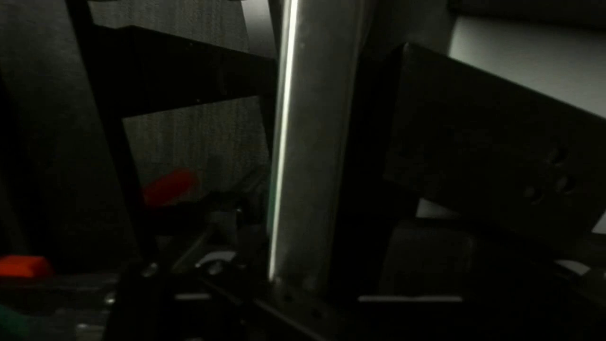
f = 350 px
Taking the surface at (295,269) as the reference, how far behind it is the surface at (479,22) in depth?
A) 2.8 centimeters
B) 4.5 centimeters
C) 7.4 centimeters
B) 4.5 centimeters

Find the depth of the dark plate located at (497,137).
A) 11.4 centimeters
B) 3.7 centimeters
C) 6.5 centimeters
A) 11.4 centimeters

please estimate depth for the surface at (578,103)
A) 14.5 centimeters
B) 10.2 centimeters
A) 14.5 centimeters

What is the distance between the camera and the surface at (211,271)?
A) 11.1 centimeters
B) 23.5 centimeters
A) 11.1 centimeters

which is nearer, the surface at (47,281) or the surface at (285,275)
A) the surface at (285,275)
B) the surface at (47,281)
A) the surface at (285,275)

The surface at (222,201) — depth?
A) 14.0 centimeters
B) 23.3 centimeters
B) 23.3 centimeters

